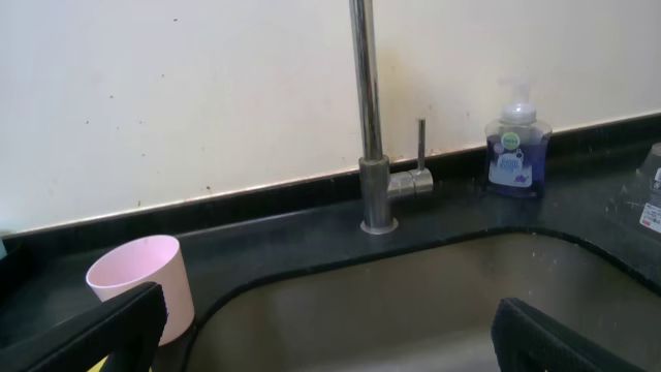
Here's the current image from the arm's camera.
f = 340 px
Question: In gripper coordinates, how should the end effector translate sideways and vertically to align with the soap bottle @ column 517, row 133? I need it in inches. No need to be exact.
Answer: right by 10 inches, down by 3 inches

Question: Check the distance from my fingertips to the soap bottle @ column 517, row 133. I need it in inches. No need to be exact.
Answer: 18 inches

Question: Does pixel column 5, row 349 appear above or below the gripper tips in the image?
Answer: below

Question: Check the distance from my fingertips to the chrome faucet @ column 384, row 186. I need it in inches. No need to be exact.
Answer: 13 inches

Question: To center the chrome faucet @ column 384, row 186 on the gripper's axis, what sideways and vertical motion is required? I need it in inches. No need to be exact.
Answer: right by 2 inches, down by 5 inches

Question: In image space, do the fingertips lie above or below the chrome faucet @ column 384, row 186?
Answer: below

